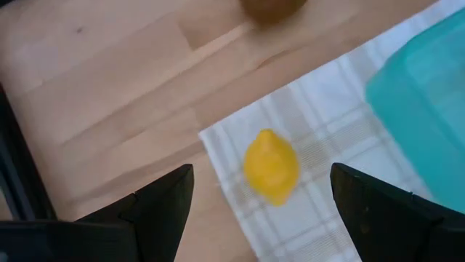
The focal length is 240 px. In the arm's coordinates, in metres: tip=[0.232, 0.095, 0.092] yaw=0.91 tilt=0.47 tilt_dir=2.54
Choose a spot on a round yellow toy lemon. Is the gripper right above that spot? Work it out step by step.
Round yellow toy lemon: pixel (270, 159)
Going straight down, the gripper lands at: (251, 170)
Gap right in the picture ≈ 0.014 m
Gap up in the picture ≈ 0.007 m
Picture right, in the arm's axes = (cos(yaw), sin(yaw)) = (cos(0.91), sin(0.91)) = (0.614, 0.790)
Picture up, in the arm's axes = (-sin(yaw), cos(yaw)) = (-0.790, 0.614)
Move = gap right × picture right + gap up × picture up = 0.014 × (0.614, 0.790) + 0.007 × (-0.790, 0.614) = (0.003, 0.015) m
Target = tip + move = (0.232, 0.095) + (0.003, 0.015) = (0.235, 0.110) m
Distance to move = √(0.003² + 0.015²) = 0.015 m
Lined up (within 0.02 m)? 0.015 < 0.02, so yes
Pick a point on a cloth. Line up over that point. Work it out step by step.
Cloth: pixel (315, 111)
Going straight down, the gripper lands at: (251, 170)
Gap right in the picture ≈ 0.059 m
Gap up in the picture ≈ 0.050 m
Picture right, in the arm's axes = (cos(yaw), sin(yaw)) = (cos(0.91), sin(0.91)) = (0.614, 0.790)
Picture up, in the arm's axes = (-sin(yaw), cos(yaw)) = (-0.790, 0.614)
Move = gap right × picture right + gap up × picture up = 0.059 × (0.614, 0.790) + 0.050 × (-0.790, 0.614) = (-0.003, 0.077) m
Target = tip + move = (0.232, 0.095) + (-0.003, 0.077) = (0.229, 0.172) m
Distance to move = √((-0.003)² + 0.077²) = 0.077 m
Already lined up (within 0.02 m)? 0.077 ≥ 0.02, so no
